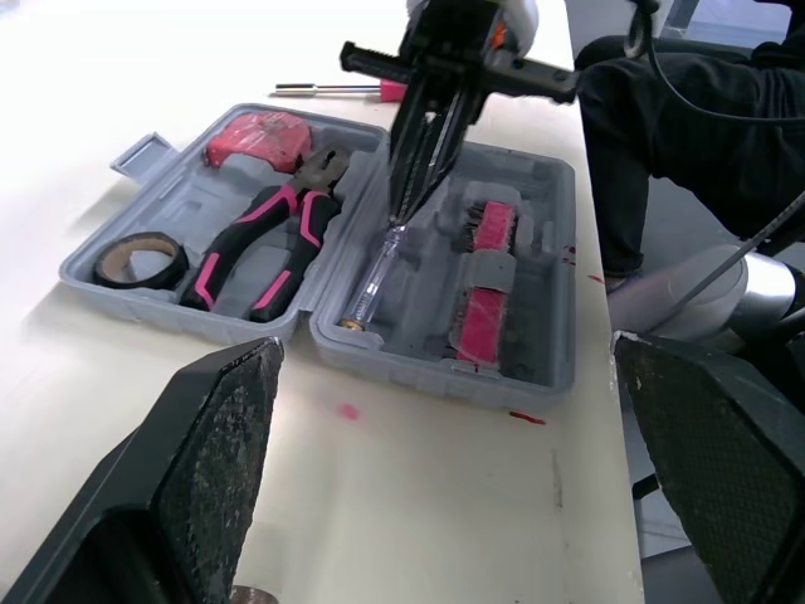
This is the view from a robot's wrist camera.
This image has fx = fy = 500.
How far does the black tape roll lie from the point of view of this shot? approx. 25.0 cm
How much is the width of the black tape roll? approx. 4.5 cm
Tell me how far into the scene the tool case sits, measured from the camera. approx. 29.6 cm
